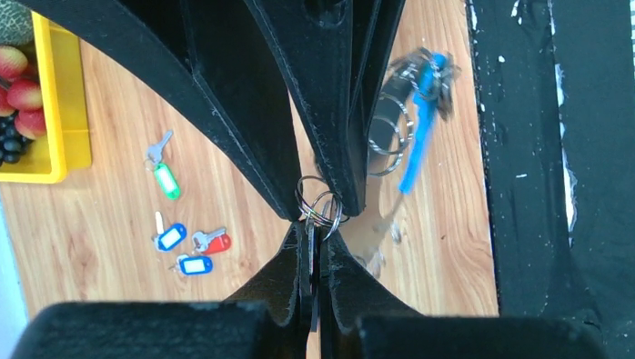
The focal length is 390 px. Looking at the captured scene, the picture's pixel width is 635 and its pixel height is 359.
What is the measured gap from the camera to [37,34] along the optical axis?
452 millimetres

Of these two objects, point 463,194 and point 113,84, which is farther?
point 113,84

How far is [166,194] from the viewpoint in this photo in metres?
0.50

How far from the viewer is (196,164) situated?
477 millimetres

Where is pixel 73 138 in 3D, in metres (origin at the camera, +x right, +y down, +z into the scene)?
(-0.313, -0.052, 0.501)

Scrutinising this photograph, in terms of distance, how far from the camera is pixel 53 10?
77mm

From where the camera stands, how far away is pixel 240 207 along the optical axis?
464 millimetres

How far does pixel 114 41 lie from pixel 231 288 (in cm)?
43.7

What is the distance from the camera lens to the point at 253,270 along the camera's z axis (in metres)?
0.47

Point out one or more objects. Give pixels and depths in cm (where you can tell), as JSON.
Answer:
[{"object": "key", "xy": [312, 262], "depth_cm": 10.3}, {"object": "keyring", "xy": [408, 116]}]

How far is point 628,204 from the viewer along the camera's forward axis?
32.6 centimetres

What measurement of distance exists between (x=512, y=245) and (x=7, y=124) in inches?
25.43

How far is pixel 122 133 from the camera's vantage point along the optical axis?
0.51m

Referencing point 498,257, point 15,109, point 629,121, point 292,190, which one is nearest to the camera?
point 292,190

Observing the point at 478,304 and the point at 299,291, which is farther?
the point at 478,304

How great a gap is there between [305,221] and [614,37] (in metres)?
0.33

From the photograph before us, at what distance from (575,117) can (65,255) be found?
2.198ft

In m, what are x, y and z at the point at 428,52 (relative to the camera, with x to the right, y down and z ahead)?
(0.104, -0.119, 0.369)
